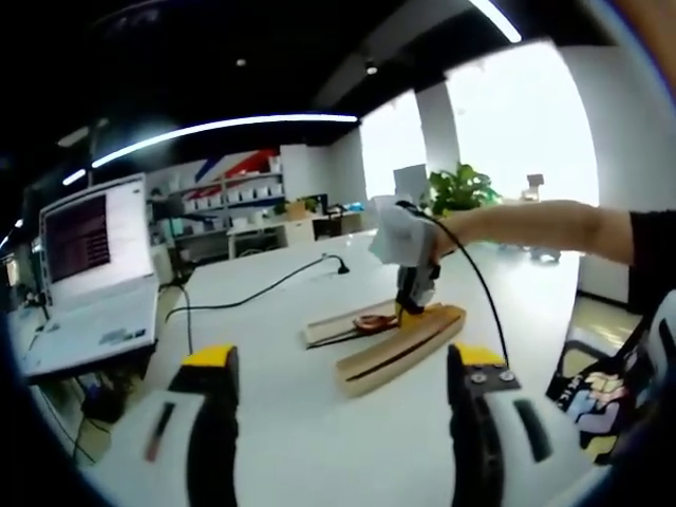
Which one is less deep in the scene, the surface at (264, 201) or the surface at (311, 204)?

surface at (311, 204)

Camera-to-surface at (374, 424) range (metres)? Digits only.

0.18

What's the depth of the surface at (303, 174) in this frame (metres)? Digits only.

4.95

